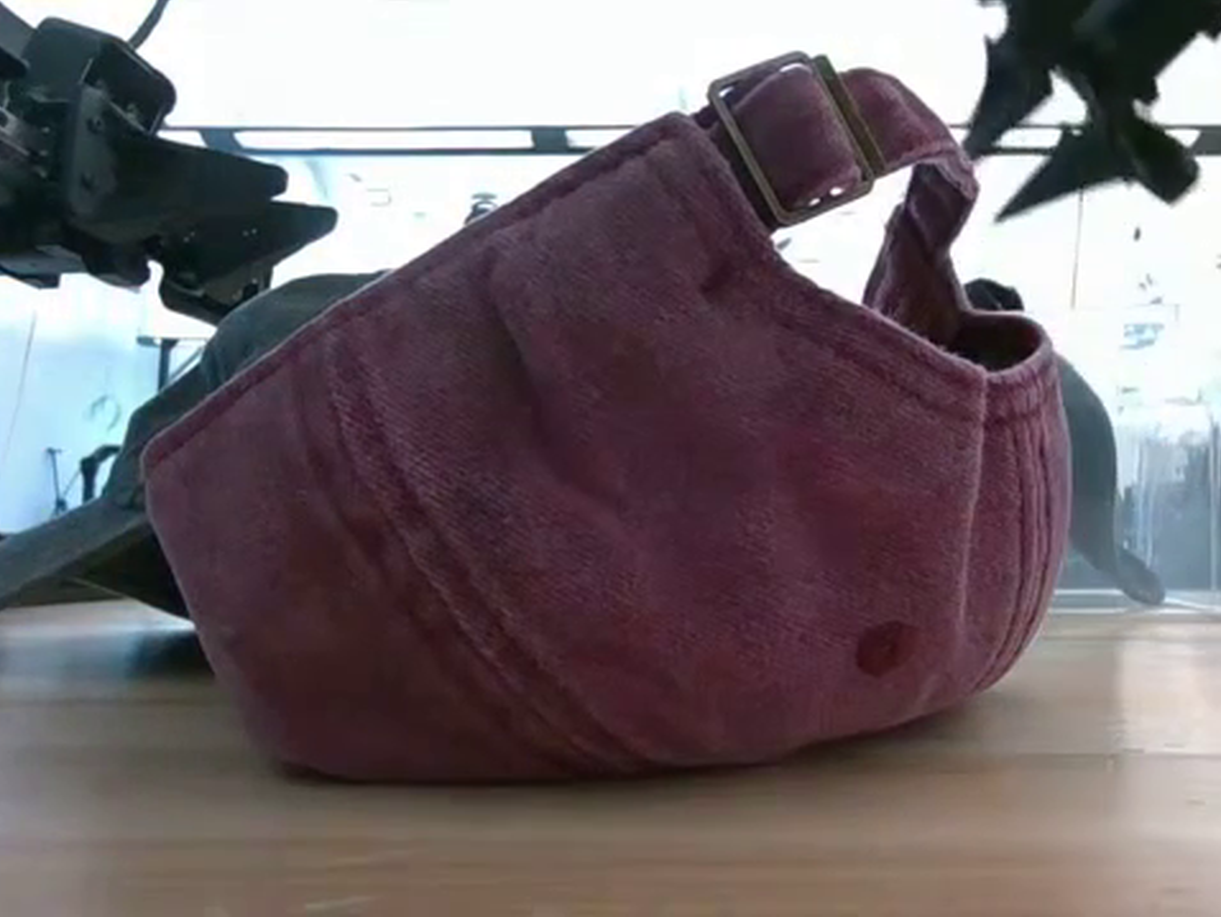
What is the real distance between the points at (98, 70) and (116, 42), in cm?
1.6
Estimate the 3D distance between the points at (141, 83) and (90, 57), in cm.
2.9
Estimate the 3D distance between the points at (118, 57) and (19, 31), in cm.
7.8
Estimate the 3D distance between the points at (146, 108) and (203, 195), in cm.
10.3
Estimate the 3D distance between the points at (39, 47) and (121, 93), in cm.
3.2
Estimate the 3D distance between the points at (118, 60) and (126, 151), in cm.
7.1
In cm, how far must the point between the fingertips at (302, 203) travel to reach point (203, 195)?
4.0
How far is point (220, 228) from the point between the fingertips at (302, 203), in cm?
6.0
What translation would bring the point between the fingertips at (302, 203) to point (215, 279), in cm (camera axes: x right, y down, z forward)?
-5.4, 3.0, 2.3
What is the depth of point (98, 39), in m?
0.373
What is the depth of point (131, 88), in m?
0.395
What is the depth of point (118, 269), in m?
0.393
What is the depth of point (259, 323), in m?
0.465
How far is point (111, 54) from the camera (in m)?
0.381
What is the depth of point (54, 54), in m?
0.372
